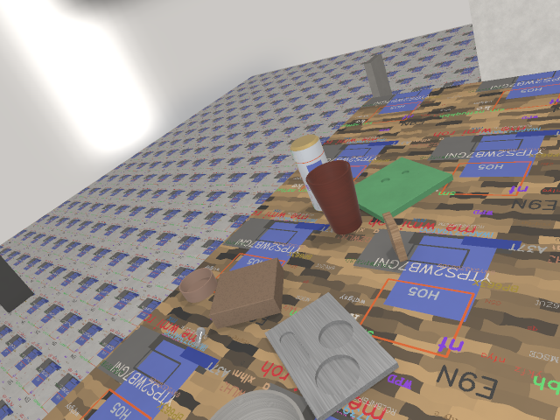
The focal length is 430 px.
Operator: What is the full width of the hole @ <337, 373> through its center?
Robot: 5 centimetres
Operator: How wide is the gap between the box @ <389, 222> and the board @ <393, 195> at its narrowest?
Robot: 6 centimetres
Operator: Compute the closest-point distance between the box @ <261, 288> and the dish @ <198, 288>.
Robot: 2 centimetres
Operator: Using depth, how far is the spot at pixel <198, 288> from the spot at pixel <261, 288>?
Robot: 16 centimetres
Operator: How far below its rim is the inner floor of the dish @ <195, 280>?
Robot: 2 centimetres
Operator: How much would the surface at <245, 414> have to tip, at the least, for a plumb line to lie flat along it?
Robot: 22 deg
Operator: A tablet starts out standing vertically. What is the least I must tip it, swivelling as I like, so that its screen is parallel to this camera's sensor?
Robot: 27 deg
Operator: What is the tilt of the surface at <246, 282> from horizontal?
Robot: 0 deg
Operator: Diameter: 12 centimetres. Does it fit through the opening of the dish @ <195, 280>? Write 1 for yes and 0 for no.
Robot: 0
